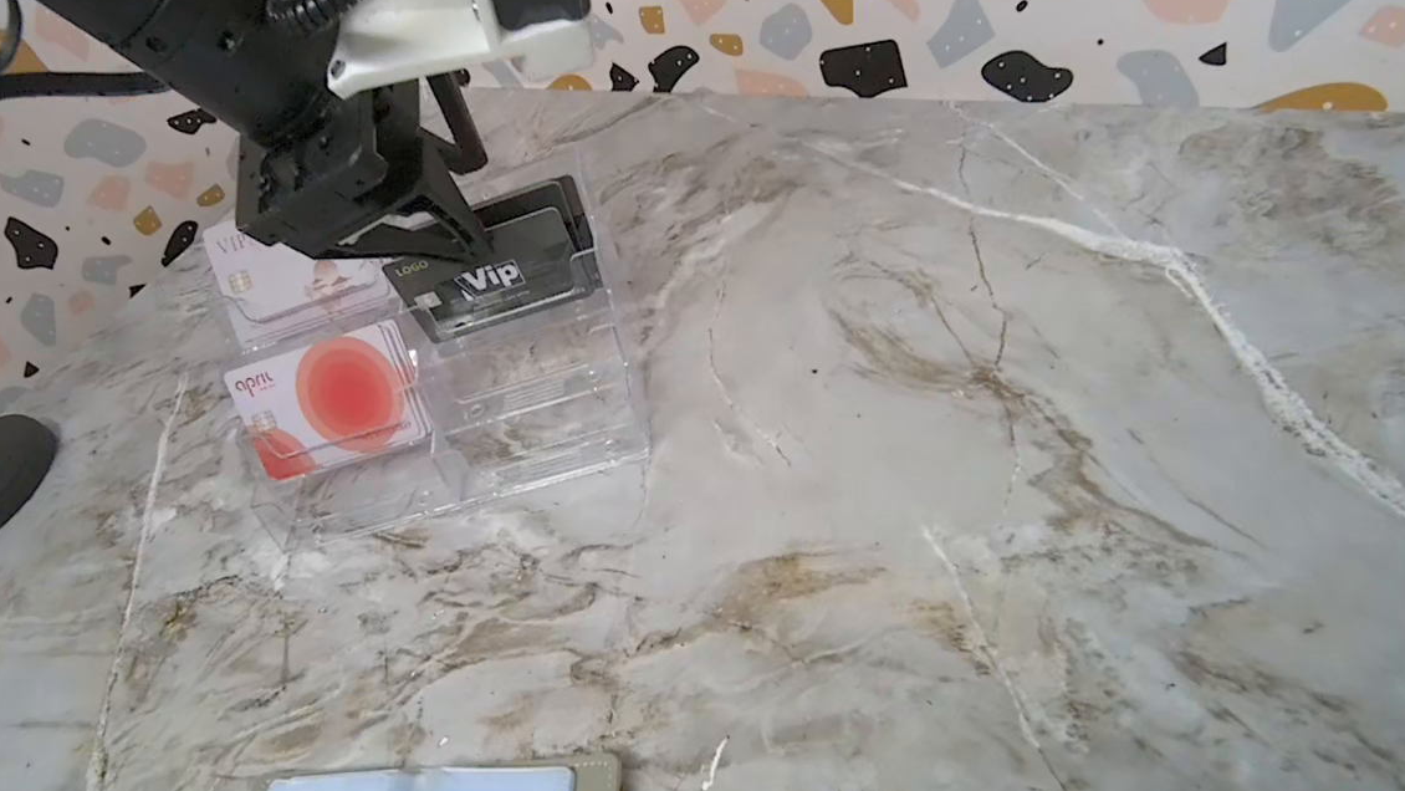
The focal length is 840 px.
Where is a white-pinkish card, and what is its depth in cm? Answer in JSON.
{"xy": [322, 399], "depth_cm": 40.8}
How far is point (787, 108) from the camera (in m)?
0.54
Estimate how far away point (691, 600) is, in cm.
33.5
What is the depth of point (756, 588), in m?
0.33
